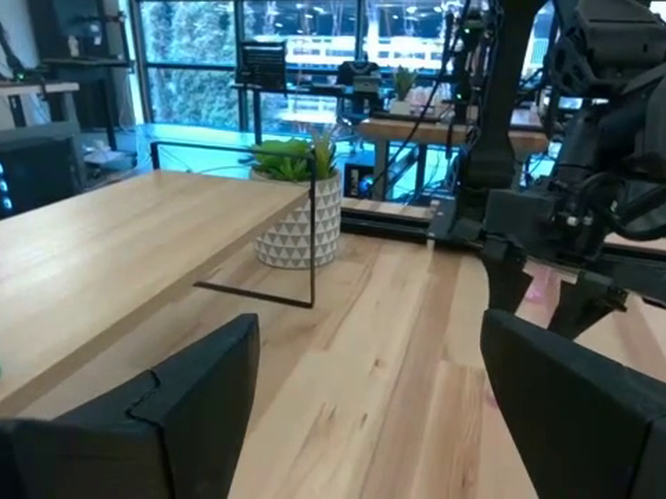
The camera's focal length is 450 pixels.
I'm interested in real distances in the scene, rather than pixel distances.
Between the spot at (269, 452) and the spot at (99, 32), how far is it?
443.1 centimeters

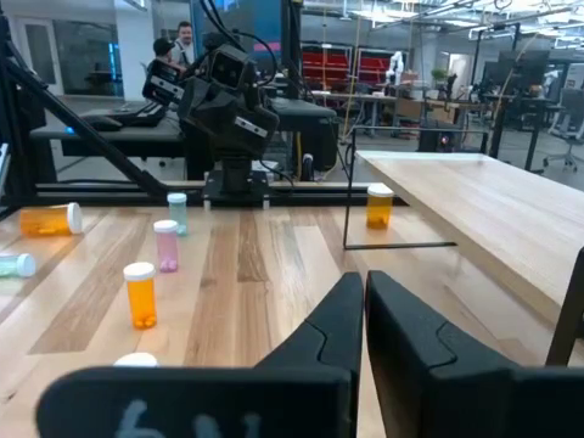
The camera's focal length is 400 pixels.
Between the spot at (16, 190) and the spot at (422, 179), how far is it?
66.8 centimeters

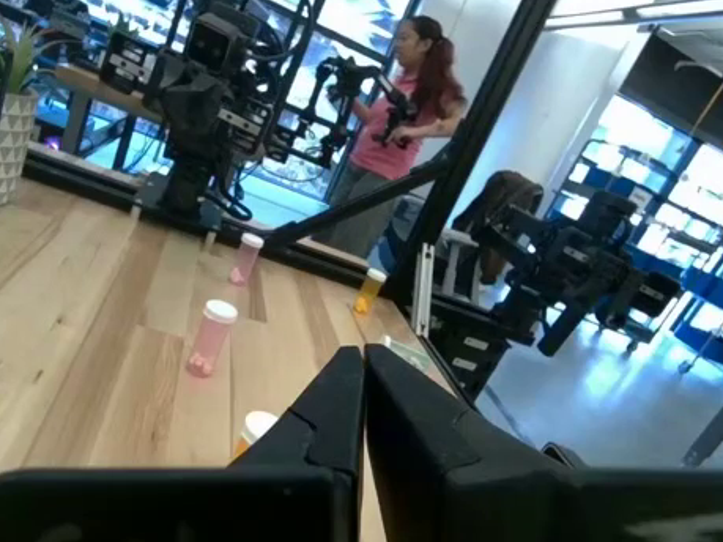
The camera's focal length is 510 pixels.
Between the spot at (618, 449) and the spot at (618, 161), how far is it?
255.1 centimeters

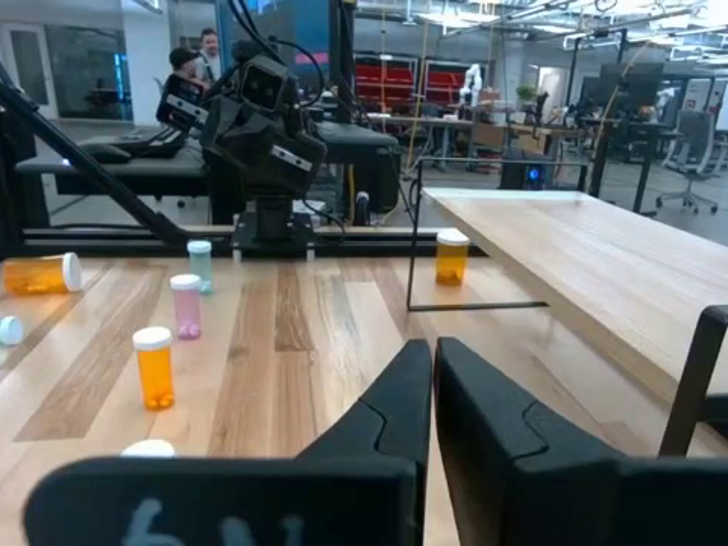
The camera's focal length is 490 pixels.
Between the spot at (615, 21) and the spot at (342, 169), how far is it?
375.2 centimeters

